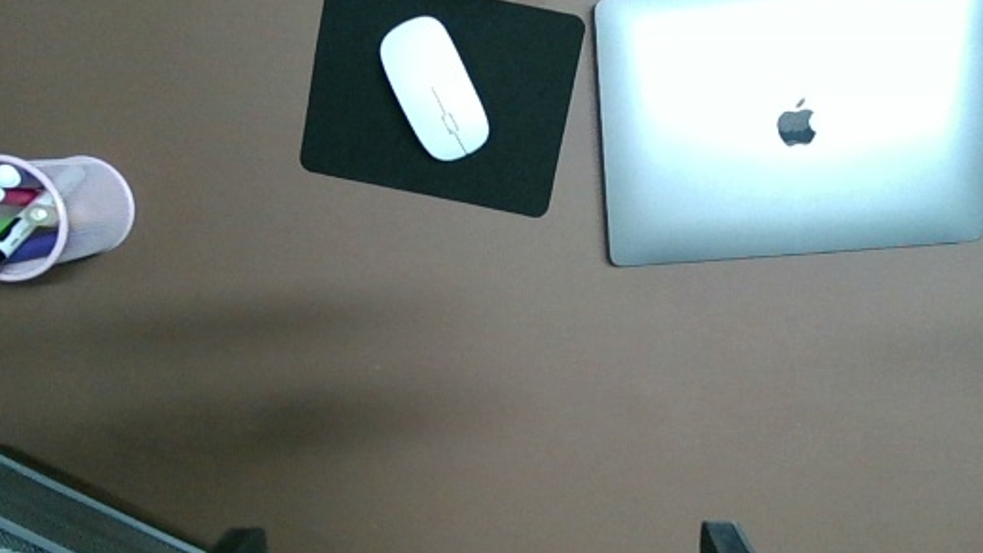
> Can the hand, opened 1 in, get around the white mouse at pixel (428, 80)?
no
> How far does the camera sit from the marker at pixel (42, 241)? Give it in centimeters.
53.6 cm
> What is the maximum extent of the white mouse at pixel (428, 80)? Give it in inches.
4.4 in
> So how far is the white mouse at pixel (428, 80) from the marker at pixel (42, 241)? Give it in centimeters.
30.9 cm
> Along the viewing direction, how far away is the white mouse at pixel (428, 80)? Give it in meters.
0.562 m
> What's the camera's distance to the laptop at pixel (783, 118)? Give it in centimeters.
57.5 cm
